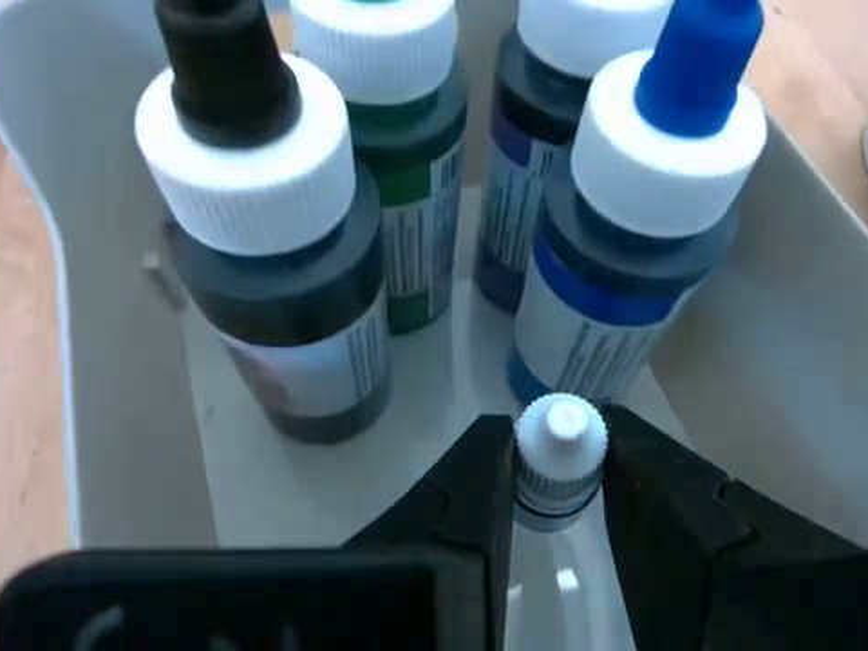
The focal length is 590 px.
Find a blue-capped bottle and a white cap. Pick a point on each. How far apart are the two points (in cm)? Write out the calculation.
Blue-capped bottle: pixel (637, 216), depth ~ 8.8 cm
White cap: pixel (380, 44), depth ~ 9.3 cm
Gap across the image ~ 4.9 cm
Depth gap = 9.3 - 8.8 = 0.5 cm
Total distance = sqrt(gap across the image**2 + depth gap**2) = sqrt(4.9**2 + 0.5**2) = 4.9 cm
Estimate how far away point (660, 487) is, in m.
0.073
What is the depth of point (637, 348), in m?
0.116
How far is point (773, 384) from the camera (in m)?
0.129
